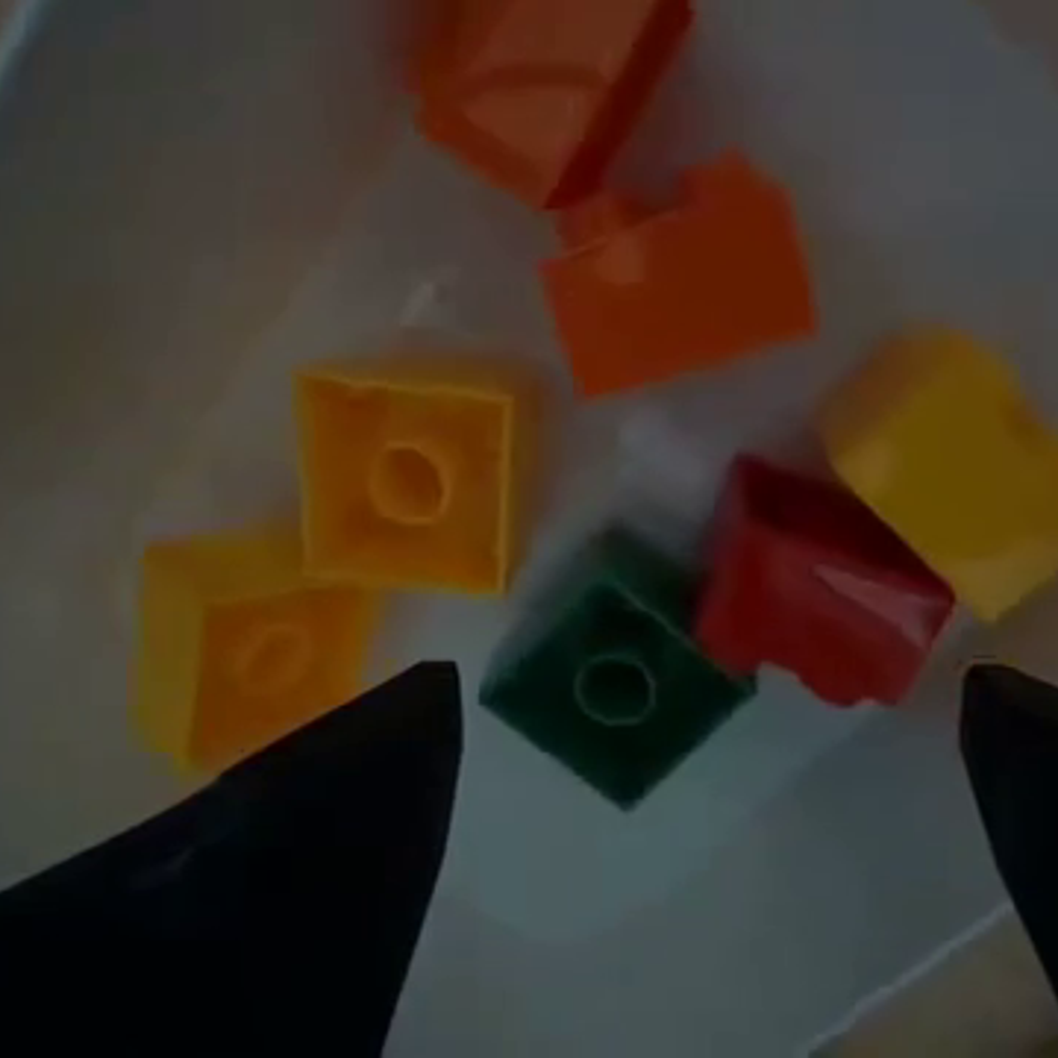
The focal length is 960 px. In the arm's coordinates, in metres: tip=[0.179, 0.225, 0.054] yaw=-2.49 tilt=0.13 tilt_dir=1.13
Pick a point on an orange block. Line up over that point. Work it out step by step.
Orange block: at (674, 283)
Where the gripper would land: (729, 580)
Gap right in the picture ≈ -0.009 m
Gap up in the picture ≈ 0.041 m
Picture right, in the arm's axes = (cos(yaw), sin(yaw)) = (cos(-2.49), sin(-2.49)) = (-0.795, -0.606)
Picture up, in the arm's axes = (-sin(yaw), cos(yaw)) = (0.606, -0.795)
Move = gap right × picture right + gap up × picture up = -0.009 × (-0.795, -0.606) + 0.041 × (0.606, -0.795) = (0.032, -0.027) m
New position = tip + move = (0.179, 0.225) + (0.032, -0.027) = (0.211, 0.198) m
Distance to move = √(0.032² + (-0.027)²) = 0.042 m
Lined up already (within 0.02 m)? 0.042 ≥ 0.02, so no
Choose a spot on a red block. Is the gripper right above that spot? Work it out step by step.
Red block: at (827, 603)
Where the gripper would land: (729, 580)
Gap right in the picture ≈ 0.014 m
Gap up in the picture ≈ -0.002 m
Picture right, in the arm's axes = (cos(yaw), sin(yaw)) = (cos(-2.49), sin(-2.49)) = (-0.795, -0.606)
Picture up, in the arm's axes = (-sin(yaw), cos(yaw)) = (0.606, -0.795)
Move = gap right × picture right + gap up × picture up = 0.014 × (-0.795, -0.606) + (-0.002) × (0.606, -0.795) = (-0.012, -0.007) m
New position = tip + move = (0.179, 0.225) + (-0.012, -0.007) = (0.167, 0.218) m
Distance to move = √((-0.012)² + (-0.007)²) = 0.014 m
Lined up (within 0.02 m)? 0.014 < 0.02, so yes
